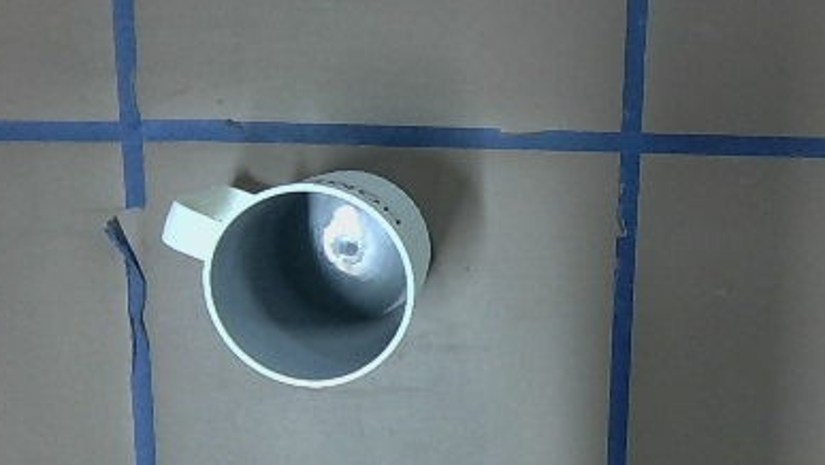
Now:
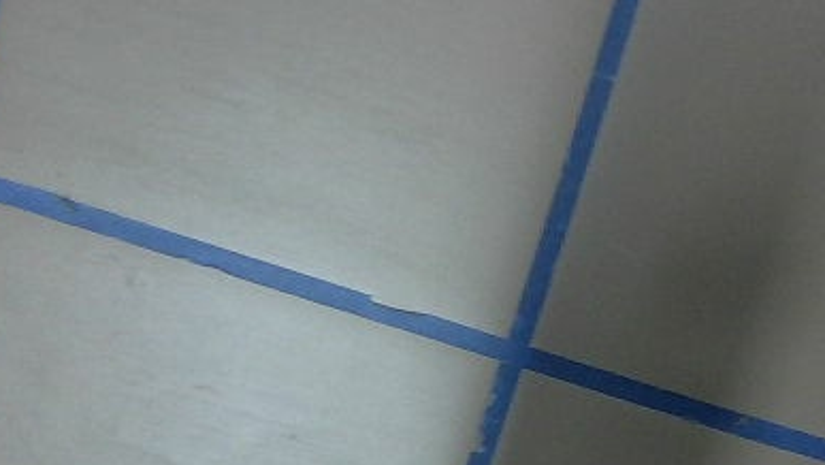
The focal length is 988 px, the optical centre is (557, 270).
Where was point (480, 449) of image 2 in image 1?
[623, 233]
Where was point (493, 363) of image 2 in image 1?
[615, 156]
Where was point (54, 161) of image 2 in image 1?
[211, 92]
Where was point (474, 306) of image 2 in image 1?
[586, 112]
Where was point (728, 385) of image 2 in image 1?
[815, 118]
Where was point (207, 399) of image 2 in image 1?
[389, 256]
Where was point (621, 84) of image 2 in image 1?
out of view
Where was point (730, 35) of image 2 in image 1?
out of view
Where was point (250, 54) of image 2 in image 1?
out of view
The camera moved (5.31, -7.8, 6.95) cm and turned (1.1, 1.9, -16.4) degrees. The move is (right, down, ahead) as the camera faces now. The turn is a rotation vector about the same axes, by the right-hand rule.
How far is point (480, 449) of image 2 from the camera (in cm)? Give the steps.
Same point in image 1: (623, 233)
Lens distortion: small
Without the rotation = (623, 233) rotated by (-1.1, -1.9, 16.4) degrees = (596, 267)
Disparity in y = 267 - 449 = -182 px
Pixels from centre = 267 - 270 = -3 px
Depth = (focal length * move down - pixels from centre * move ahead) / disparity = (988 * (-7.8) - (-3) * 6.95) / (-182) = (-7706.4 - (-20.85)) / (-182) = -7685.55 / (-182) = 42.2 cm
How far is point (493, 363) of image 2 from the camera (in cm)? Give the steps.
Same point in image 1: (615, 156)
Lens distortion: small
Without the rotation = (615, 156) rotated by (-1.1, -1.9, 16.4) degrees = (610, 191)
Disparity in y = 191 - 363 = -172 px
Pixels from centre = 191 - 270 = -79 px
Depth = (focal length * move down - pixels from centre * move ahead) / disparity = (988 * (-7.8) - (-79) * 6.95) / (-172) = (-7706.4 - (-549.05)) / (-172) = -7157.35 / (-172) = 41.6 cm
